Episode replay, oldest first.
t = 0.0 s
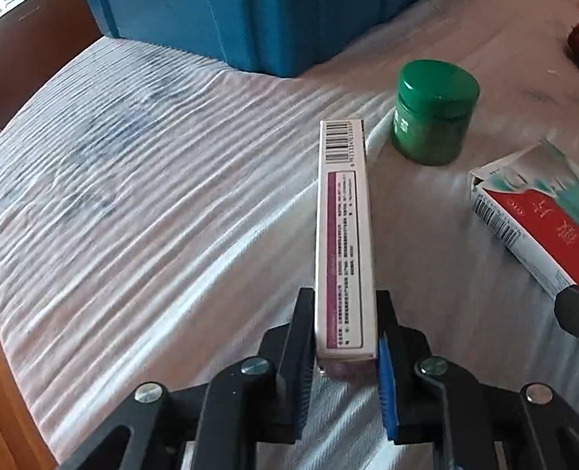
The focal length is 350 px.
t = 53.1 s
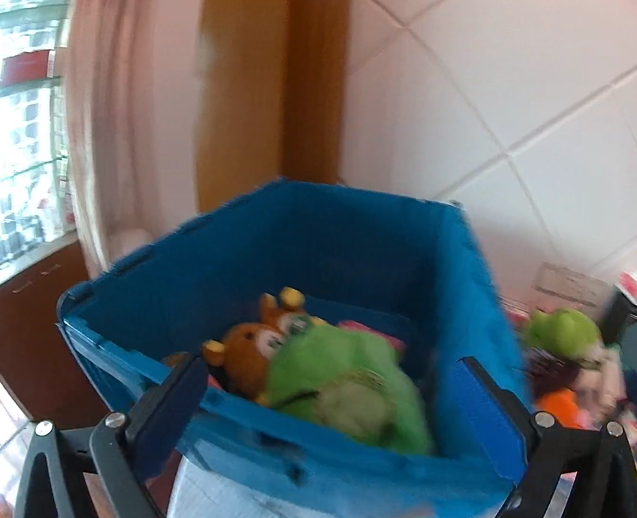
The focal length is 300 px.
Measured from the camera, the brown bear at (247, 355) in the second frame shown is 38.1 cm away.
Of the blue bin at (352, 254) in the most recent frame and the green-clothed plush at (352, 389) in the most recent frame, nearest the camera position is the green-clothed plush.
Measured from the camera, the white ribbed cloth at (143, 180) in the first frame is 17.2 cm away.
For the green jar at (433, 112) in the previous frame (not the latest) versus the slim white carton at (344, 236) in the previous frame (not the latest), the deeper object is the green jar.
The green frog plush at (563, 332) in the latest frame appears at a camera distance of 39.5 cm.
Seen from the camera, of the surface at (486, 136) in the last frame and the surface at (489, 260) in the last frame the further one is the surface at (489, 260) in the last frame.
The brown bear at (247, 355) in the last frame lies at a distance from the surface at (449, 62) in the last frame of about 73.9 cm.
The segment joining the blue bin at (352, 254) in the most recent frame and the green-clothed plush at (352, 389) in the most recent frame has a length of 40.0 cm.
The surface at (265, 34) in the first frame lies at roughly 18.6 cm from the camera.
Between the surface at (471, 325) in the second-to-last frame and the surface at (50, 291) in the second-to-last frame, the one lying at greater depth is the surface at (50, 291) in the second-to-last frame.
